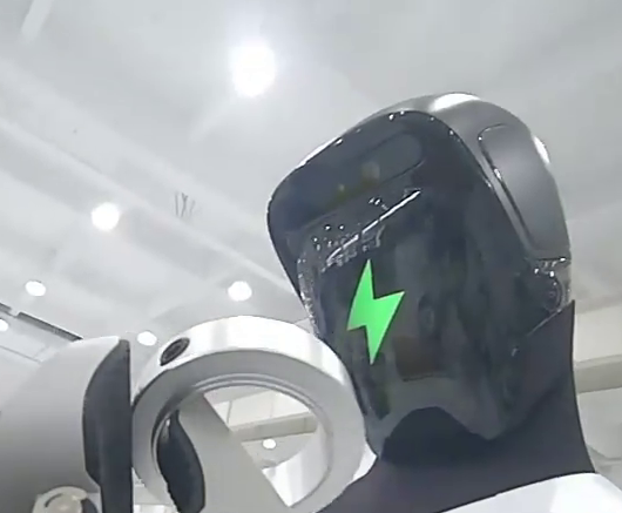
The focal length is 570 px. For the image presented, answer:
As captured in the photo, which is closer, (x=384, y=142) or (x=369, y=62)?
(x=384, y=142)

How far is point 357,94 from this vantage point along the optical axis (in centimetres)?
518.0

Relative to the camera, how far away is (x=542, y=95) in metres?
5.173

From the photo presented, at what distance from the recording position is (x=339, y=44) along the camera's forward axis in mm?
4914

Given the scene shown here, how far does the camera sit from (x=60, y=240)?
6.269 m

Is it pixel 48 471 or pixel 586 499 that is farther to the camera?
pixel 586 499

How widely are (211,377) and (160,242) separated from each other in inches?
250.99

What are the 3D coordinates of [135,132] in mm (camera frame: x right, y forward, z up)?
(-1607, 5395, 1186)

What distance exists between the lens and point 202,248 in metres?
6.331

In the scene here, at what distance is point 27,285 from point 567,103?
584.1cm

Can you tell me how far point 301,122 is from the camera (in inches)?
210.56

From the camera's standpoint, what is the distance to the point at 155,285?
6.767 m

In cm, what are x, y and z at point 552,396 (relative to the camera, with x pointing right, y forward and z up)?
(14.3, 37.4, -8.5)

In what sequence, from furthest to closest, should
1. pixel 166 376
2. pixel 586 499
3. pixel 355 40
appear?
pixel 355 40, pixel 586 499, pixel 166 376

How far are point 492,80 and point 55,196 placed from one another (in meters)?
4.087

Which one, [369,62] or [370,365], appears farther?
[369,62]

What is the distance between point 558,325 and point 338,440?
0.934 feet

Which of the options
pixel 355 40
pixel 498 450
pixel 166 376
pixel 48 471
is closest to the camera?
pixel 48 471

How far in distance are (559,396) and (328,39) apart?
15.812 feet

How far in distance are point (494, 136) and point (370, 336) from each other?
0.136 meters

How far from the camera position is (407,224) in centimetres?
39.0

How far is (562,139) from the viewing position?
5.410 m

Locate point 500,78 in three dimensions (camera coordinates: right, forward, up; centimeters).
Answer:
(135.9, 509.0, 128.7)
